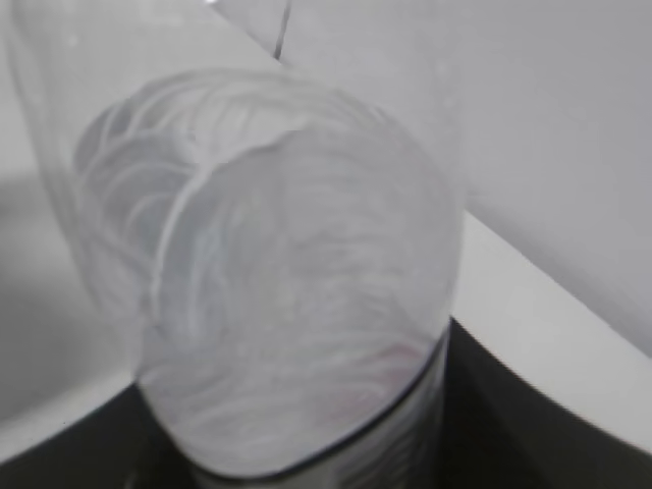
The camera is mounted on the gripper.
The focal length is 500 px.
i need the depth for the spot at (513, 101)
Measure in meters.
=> 0.353 meters.
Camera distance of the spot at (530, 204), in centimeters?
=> 37.0 centimeters.
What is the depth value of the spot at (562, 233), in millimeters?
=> 359 millimeters.
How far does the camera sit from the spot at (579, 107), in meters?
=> 0.324 meters.
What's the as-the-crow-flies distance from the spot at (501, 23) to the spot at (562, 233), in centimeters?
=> 15.2 centimeters.
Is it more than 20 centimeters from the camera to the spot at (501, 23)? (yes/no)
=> Yes.
